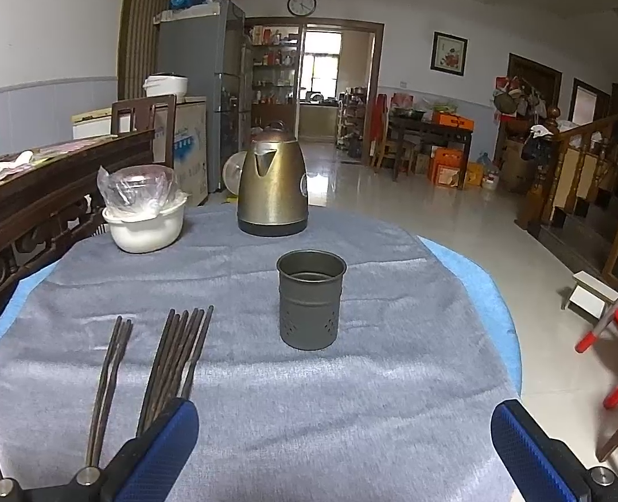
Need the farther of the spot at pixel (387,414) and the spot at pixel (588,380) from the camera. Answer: The spot at pixel (588,380).
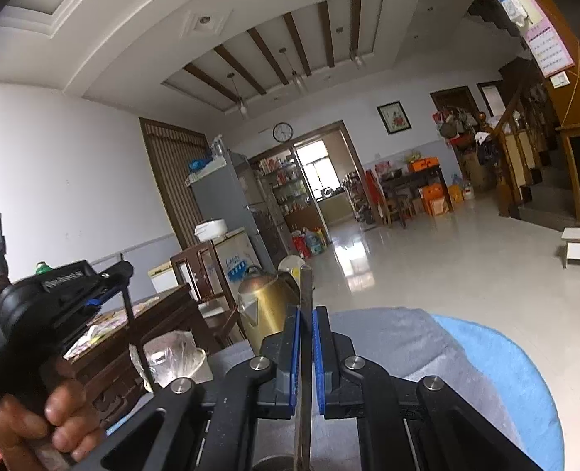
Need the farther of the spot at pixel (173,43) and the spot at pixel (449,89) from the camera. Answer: The spot at pixel (449,89).
